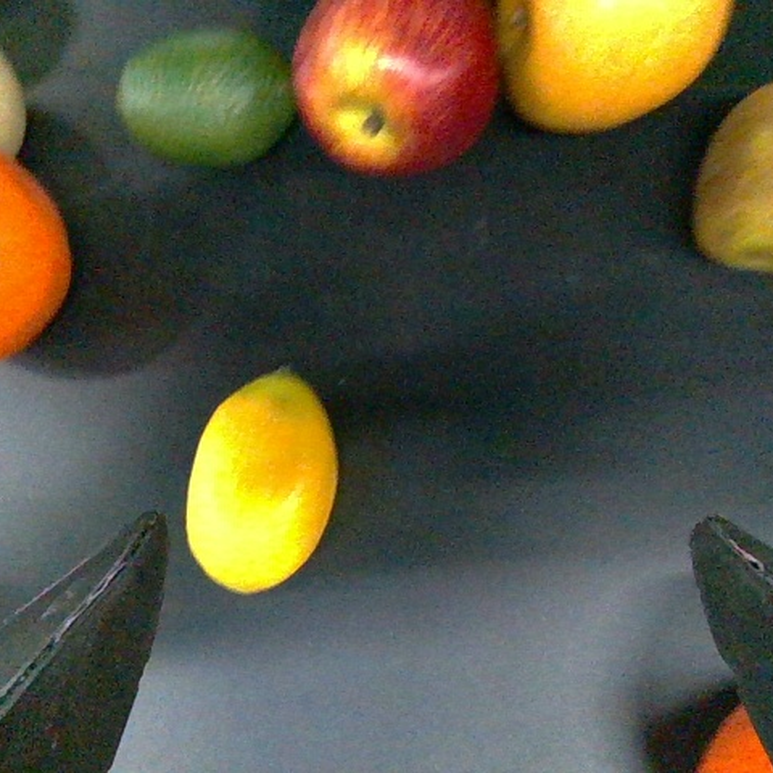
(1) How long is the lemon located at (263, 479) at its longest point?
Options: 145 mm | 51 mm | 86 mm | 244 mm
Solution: 86 mm
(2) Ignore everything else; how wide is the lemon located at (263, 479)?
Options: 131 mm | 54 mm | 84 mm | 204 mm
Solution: 54 mm
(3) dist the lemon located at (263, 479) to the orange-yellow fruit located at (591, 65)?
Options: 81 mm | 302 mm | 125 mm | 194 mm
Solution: 194 mm
